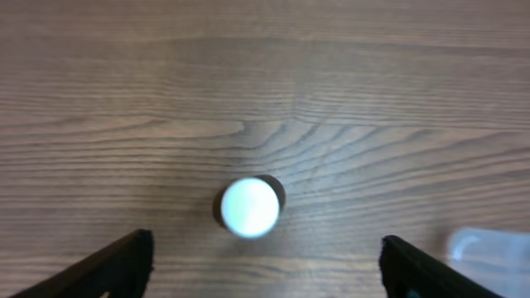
> Tell me the sideways distance I'd have to cover to line up with the white cap.
For the white cap: 7 mm to the left.
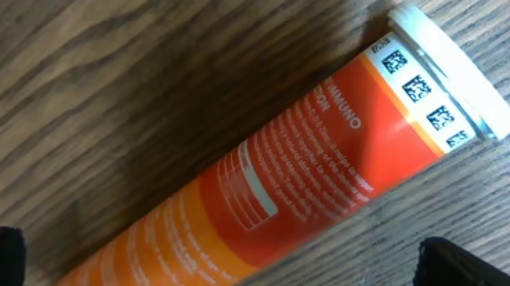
> Tell me the sideways distance I'd have to cover to line up with the white cap.
For the white cap: 49 mm to the right.
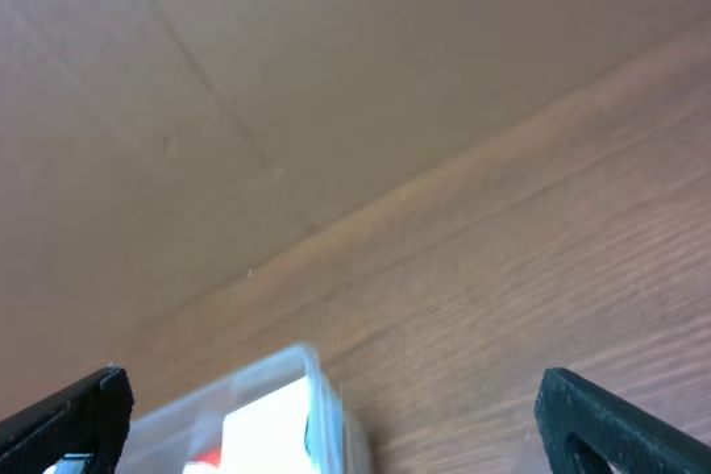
> Tell me the sideways distance I'd have to cover to line up with the container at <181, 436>.
For the container: 133 mm to the left.
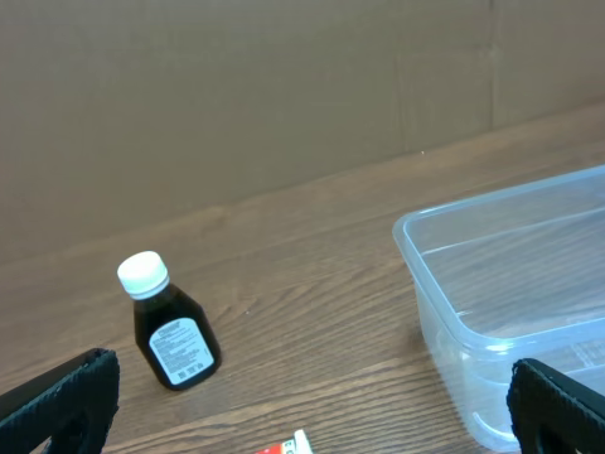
> Tell me the sideways distance I'd have to cover to line up with the container at <545, 284>.
For the container at <545, 284>: 190 mm to the right.
